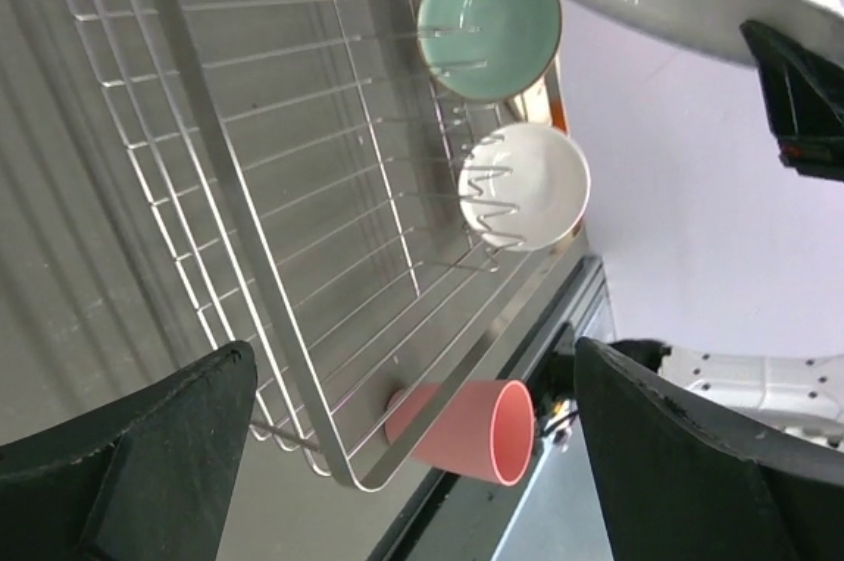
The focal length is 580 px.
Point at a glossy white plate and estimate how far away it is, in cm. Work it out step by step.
Pixel: (524, 184)
Edges: (459, 187), (590, 187)
Apparent size = 590 - 459 = 131 px
Actual size ≈ 11.9 cm
Depth = focal length · actual size / apparent size = 580 · 11.9 / 131 = 52.7 cm
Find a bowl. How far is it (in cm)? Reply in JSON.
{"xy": [487, 13], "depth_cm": 48.7}
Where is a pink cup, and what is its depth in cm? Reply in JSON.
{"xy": [481, 436], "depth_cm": 41.4}
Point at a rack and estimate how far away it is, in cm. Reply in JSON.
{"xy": [294, 146], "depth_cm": 40.1}
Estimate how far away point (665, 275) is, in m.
0.963
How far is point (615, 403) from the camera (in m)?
0.116
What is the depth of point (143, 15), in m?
0.309
